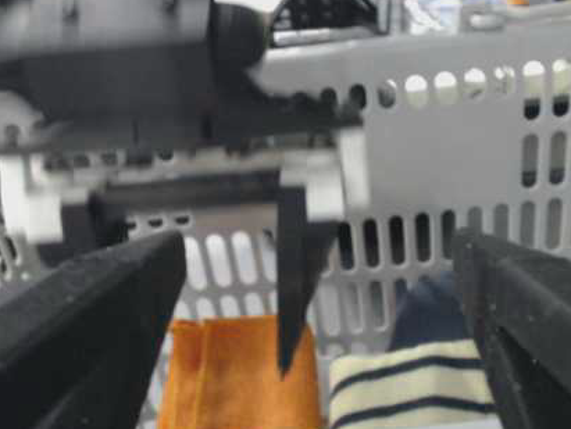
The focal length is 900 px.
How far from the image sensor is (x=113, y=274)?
121 mm

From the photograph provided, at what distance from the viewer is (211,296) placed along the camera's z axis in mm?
472

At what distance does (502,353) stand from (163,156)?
0.19m

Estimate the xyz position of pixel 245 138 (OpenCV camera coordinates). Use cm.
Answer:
(-1.3, -2.5, 29.3)

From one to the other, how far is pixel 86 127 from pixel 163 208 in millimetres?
37

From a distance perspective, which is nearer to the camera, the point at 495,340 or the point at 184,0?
the point at 495,340

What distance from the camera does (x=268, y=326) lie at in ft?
1.33

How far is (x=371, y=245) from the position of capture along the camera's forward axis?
0.45 meters

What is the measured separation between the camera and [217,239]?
46.8cm

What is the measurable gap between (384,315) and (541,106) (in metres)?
0.13

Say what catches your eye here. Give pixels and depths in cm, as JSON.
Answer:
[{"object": "cloth", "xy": [231, 399], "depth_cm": 37.7}]

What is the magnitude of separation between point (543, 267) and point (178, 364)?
29.4cm

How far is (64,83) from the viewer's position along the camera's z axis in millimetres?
284

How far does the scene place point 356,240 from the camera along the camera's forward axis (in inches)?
18.09

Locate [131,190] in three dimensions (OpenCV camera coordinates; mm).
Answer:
(-51, -8, 298)

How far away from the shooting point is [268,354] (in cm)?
39.5

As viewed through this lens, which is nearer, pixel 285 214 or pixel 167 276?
pixel 167 276
